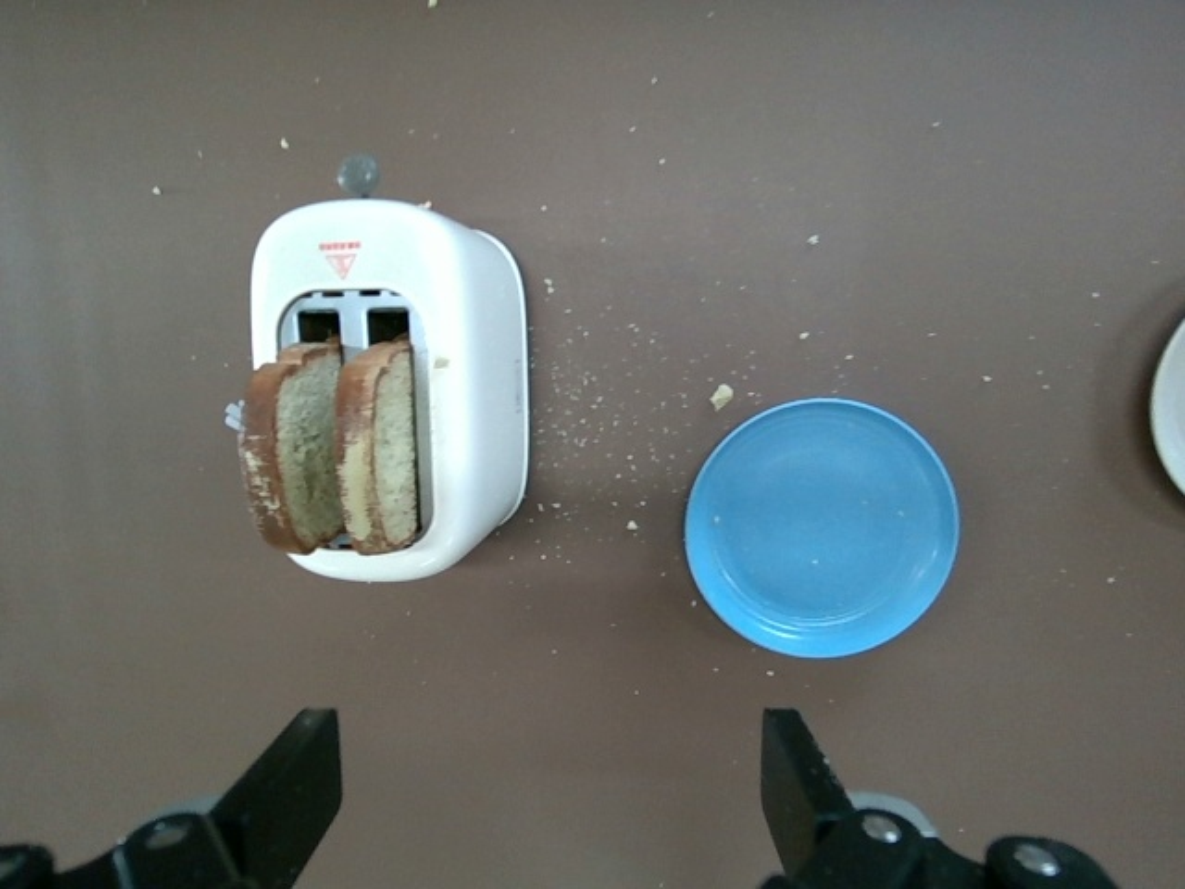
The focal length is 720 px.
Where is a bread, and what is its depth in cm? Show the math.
Pixel: (286, 439)
Edges: (290, 347), (292, 551)
Span in the image = √((292 - 290)² + (551 - 347)²) = 204 px
Physical span ≈ 10.5 cm
Distance = focal length · physical span / span in the image = 720 · 10.5 / 204 = 37.1 cm
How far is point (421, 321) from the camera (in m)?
0.401
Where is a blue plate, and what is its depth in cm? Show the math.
Pixel: (824, 508)
Edges: (686, 527), (958, 527)
Span in the image = 958 - 686 = 272 px
Physical span ≈ 19.8 cm
Distance = focal length · physical span / span in the image = 720 · 19.8 / 272 = 52.4 cm
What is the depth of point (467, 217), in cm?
54.6
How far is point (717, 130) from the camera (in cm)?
51.8
